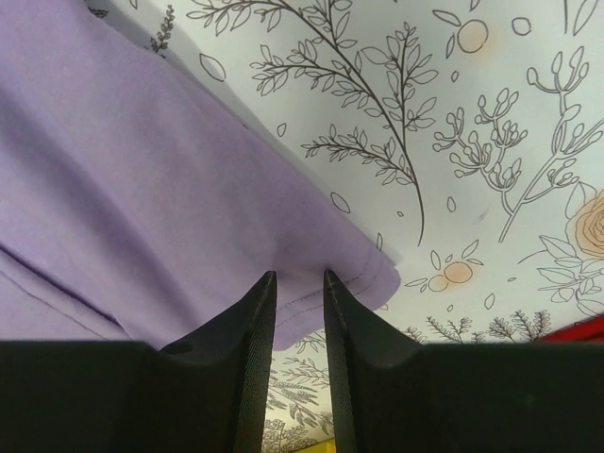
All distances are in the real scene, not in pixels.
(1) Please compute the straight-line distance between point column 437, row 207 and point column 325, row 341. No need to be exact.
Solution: 0.09 m.
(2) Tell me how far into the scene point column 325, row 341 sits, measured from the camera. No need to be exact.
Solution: 0.19 m.
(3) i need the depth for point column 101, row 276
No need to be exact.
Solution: 0.15 m.
